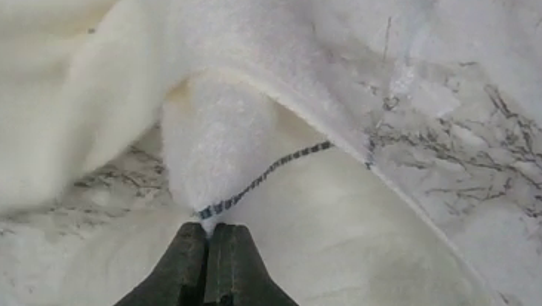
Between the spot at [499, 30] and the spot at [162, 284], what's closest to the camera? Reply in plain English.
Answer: Depth-wise, of the spot at [499, 30] and the spot at [162, 284], the nearer is the spot at [162, 284].
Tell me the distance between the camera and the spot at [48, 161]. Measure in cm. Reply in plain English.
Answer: The spot at [48, 161] has a depth from the camera of 31.4 cm.
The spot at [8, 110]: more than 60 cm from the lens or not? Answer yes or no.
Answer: No
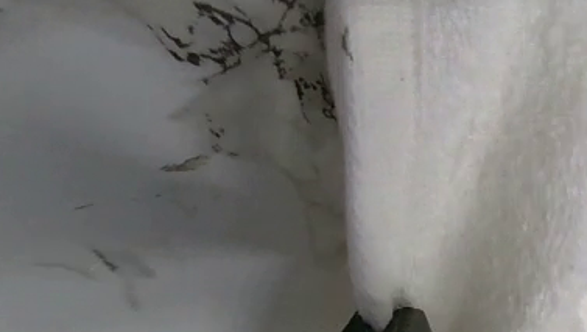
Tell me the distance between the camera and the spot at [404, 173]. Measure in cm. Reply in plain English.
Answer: The spot at [404, 173] has a depth from the camera of 15.4 cm.
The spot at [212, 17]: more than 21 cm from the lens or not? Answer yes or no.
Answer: No
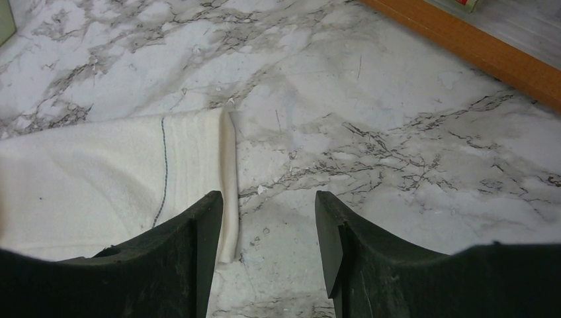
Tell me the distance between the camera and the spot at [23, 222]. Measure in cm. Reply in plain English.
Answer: The spot at [23, 222] has a depth from the camera of 36.4 cm.
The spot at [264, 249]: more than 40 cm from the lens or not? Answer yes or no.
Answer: No
